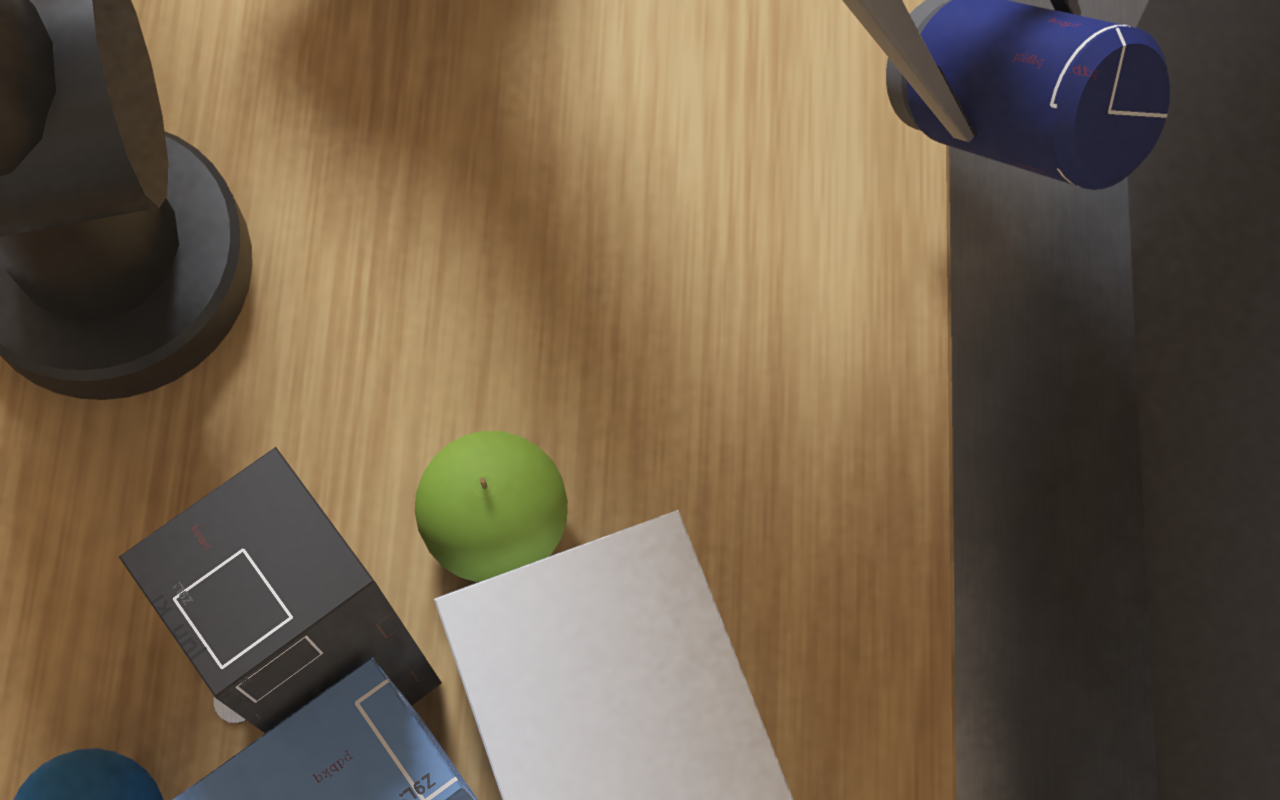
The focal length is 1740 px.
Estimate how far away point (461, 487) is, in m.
0.776
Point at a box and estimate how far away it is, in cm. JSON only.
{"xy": [271, 597], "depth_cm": 61.9}
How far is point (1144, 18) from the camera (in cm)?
175.8
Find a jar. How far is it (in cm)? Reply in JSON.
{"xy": [1042, 88], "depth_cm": 73.8}
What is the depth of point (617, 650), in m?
0.752
